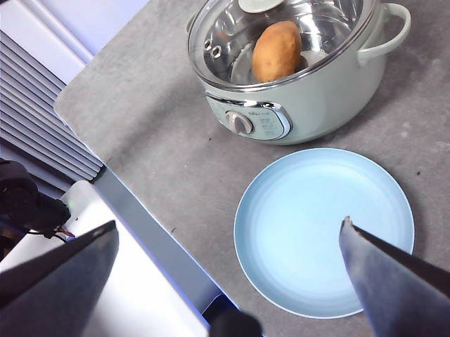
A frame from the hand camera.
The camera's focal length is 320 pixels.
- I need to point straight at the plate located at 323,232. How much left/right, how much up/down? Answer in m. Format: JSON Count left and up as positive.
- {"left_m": -0.110, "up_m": -0.135}
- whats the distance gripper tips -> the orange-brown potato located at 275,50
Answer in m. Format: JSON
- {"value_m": 0.334}
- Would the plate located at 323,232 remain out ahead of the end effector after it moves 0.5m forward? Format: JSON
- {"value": false}
